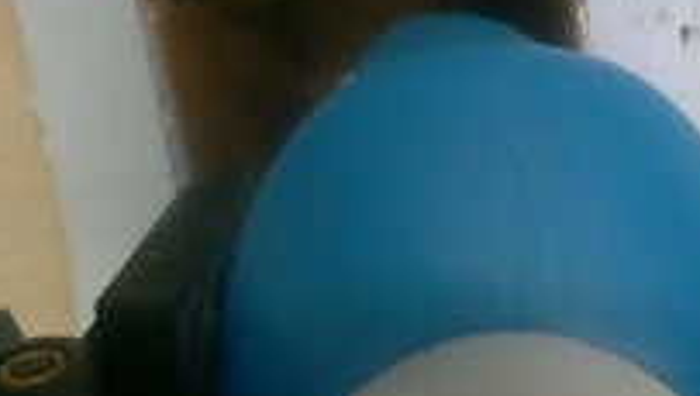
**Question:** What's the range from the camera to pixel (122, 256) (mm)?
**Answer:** 383 mm

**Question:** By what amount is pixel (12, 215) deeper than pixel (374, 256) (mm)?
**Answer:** 322 mm

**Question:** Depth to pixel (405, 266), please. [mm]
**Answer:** 71 mm

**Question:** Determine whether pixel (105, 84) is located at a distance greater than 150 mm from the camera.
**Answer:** yes

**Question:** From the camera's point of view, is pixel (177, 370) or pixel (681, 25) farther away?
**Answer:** pixel (681, 25)

